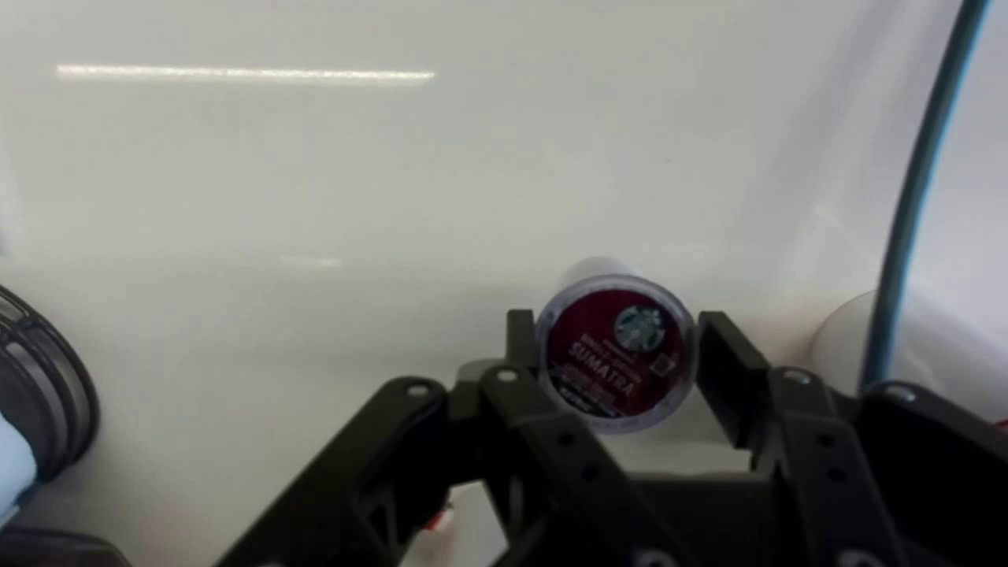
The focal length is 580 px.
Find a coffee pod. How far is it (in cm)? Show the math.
Location: (618, 354)
Edge pixels: (550, 300), (683, 399)
Size in the image = sqrt((683 - 550)^2 + (399 - 300)^2) = 166 px
Physical size: about 4.8 cm
Depth = focal length * physical size / size in the image = 580 * 4.8 / 166 = 16.8 cm
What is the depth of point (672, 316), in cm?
15.6
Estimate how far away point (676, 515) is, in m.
0.088
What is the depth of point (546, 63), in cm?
25.5
